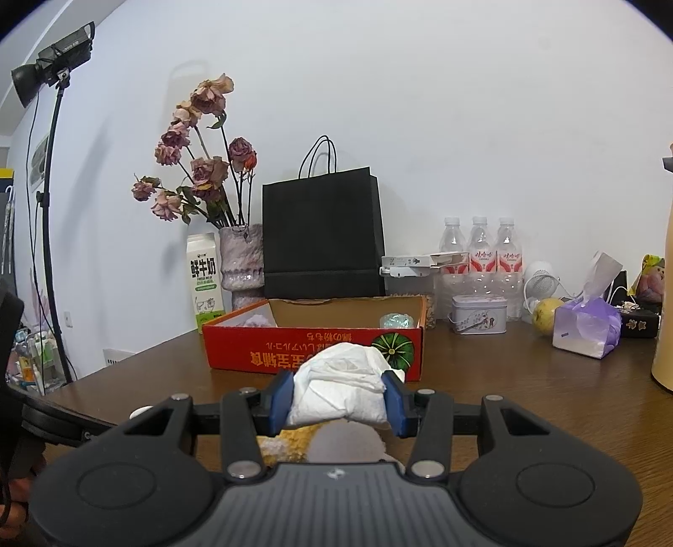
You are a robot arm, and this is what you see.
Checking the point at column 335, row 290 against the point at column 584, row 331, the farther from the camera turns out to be the point at column 335, row 290.
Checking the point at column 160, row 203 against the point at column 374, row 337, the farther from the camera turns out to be the point at column 160, row 203.
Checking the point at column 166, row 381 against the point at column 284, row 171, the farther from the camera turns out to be the point at column 284, row 171.
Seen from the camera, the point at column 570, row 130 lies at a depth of 49.7 centimeters.
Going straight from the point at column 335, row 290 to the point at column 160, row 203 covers 42.7 centimeters.
